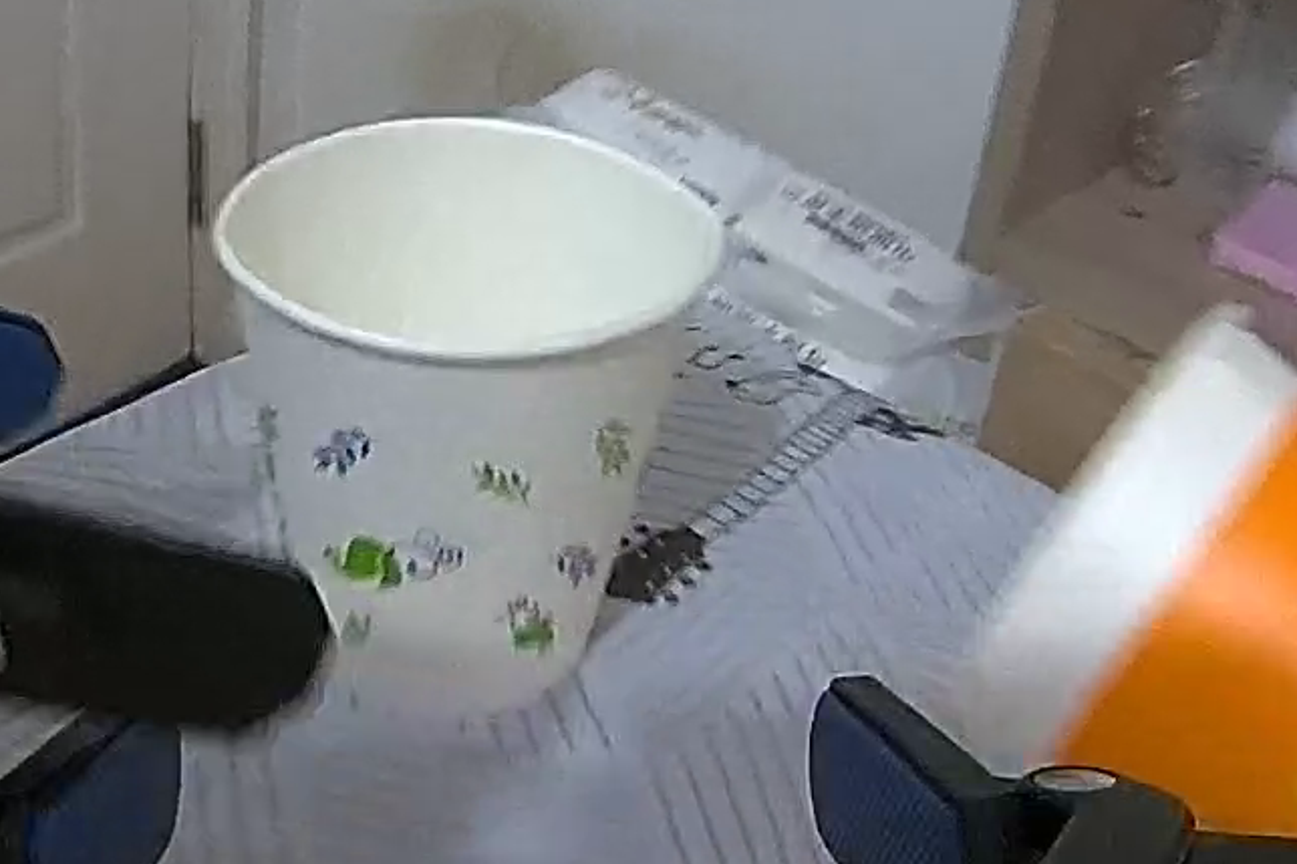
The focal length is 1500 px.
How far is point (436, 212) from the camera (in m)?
0.24
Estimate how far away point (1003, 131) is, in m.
0.58
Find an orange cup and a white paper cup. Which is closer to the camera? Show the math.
Orange cup: at (1239, 619), depth ~ 17.4 cm
White paper cup: at (458, 293), depth ~ 24.5 cm
Compare the depths: 17.4 < 24.5
Closer: orange cup
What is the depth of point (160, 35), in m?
1.30
